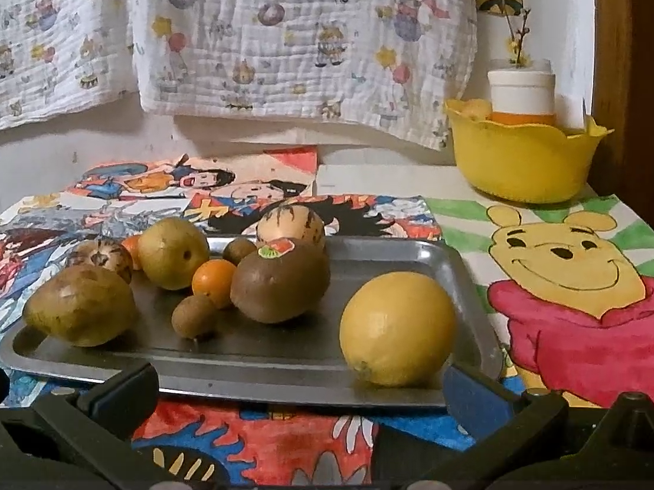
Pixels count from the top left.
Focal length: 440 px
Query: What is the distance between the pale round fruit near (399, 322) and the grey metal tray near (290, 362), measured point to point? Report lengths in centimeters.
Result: 7.9
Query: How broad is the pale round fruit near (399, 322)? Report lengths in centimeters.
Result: 5.5
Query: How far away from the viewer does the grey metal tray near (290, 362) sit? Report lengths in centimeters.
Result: 24.6
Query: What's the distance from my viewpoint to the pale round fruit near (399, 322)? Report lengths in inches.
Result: 7.5
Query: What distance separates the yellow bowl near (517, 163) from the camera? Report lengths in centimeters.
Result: 42.1
